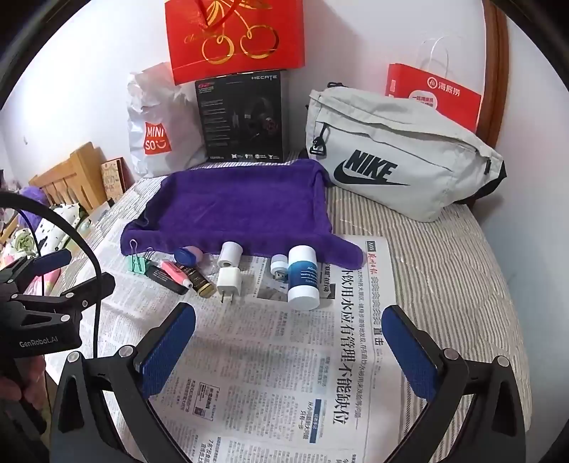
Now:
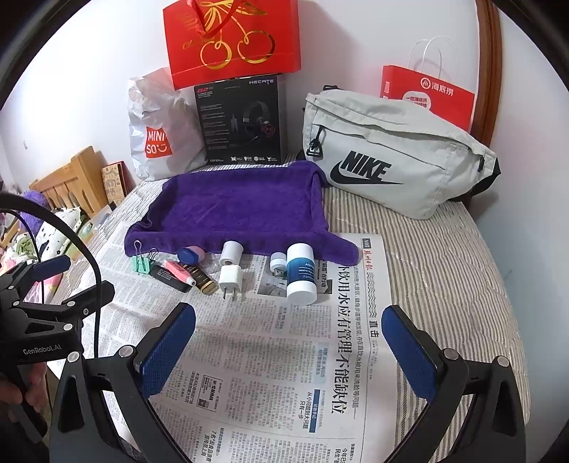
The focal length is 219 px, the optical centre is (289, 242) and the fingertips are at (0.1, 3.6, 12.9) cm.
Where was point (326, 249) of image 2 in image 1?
[329, 252]
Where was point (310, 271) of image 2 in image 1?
[312, 275]
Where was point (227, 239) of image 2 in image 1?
[226, 240]
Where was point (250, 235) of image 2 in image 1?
[250, 236]
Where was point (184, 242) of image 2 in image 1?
[181, 242]
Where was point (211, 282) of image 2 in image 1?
[208, 285]
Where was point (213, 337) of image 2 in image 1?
[210, 342]
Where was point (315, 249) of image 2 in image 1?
[318, 252]
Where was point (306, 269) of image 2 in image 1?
[309, 273]
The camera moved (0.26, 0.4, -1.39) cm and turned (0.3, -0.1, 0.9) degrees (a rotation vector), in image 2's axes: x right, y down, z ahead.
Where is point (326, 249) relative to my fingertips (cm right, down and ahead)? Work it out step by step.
Same point in image 1: (329, 252)
Lens distortion: small
With the camera's turn undone = (329, 252) rotated by (-0.3, 0.1, -0.9) degrees = (330, 253)
Parallax in x = 330 - 326 = 4 px, too small to triangulate
Depth by eye ≈ 30.1 cm
Right of the camera = (x - centre x) * depth / focal length = (326 - 289) * 30.1 / 219 = 5.1 cm
Down from the camera = (y - centre y) * depth / focal length = (249 - 242) * 30.1 / 219 = 1.0 cm
Offset = (right, down, depth) - fingertips = (5.1, 1.0, 30.1) - (0.1, 3.6, 12.9) = (5.0, -2.6, 17.2) cm
Between the fingers? no
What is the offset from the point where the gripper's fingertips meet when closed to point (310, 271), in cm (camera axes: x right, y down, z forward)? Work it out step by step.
Same point in image 1: (312, 275)
Lens distortion: small
With the camera's turn undone = (312, 275) rotated by (-0.3, 0.1, -0.9) degrees = (313, 276)
Parallax in y = 276 - 271 = 5 px, too small to triangulate
Depth by eye ≈ 26.1 cm
Right of the camera = (x - centre x) * depth / focal length = (310 - 289) * 26.1 / 219 = 2.5 cm
Down from the camera = (y - centre y) * depth / focal length = (271 - 242) * 26.1 / 219 = 3.5 cm
Offset = (right, down, depth) - fingertips = (2.5, 3.5, 26.1) - (0.1, 3.6, 12.9) = (2.4, -0.1, 13.2) cm
Between the fingers? no
